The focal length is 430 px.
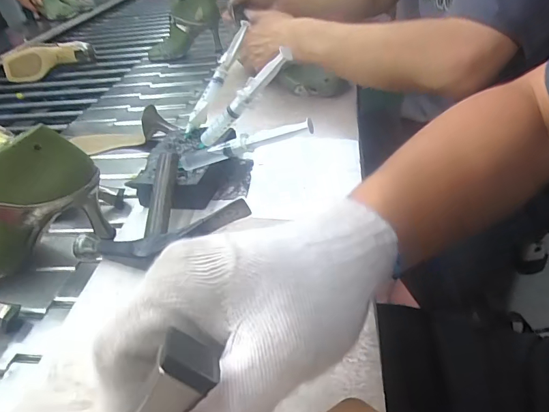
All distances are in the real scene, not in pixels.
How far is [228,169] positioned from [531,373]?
1.214ft

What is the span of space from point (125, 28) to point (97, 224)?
1.451 meters

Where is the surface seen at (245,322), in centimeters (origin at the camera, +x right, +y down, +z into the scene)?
(-1.2, 4.8, 17.4)

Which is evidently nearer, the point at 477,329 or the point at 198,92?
the point at 477,329

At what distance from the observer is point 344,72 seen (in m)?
0.588

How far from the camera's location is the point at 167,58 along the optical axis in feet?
3.689

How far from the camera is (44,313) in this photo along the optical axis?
1.440 feet

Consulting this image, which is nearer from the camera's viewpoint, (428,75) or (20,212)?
(20,212)

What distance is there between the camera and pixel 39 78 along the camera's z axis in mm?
1114

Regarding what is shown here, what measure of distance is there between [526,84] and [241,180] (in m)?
0.297

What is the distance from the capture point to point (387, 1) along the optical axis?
94.2 cm

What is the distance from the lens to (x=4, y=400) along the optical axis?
0.358 metres

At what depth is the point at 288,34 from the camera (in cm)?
62.5

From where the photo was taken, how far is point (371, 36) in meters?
0.543

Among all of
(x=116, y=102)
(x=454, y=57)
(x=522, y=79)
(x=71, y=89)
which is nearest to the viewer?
(x=522, y=79)

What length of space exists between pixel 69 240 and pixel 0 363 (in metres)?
0.175

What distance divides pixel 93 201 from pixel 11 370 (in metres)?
0.189

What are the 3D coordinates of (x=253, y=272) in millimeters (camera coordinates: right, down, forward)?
(-9, 28, 178)

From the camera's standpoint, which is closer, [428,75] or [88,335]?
[88,335]

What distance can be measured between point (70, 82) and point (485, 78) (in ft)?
3.135

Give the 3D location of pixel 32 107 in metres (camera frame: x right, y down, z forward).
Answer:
(-0.527, -0.214, 0.927)

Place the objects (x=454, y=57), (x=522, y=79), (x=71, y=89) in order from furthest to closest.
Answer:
1. (x=71, y=89)
2. (x=454, y=57)
3. (x=522, y=79)

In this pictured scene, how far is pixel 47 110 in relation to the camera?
3.002 ft
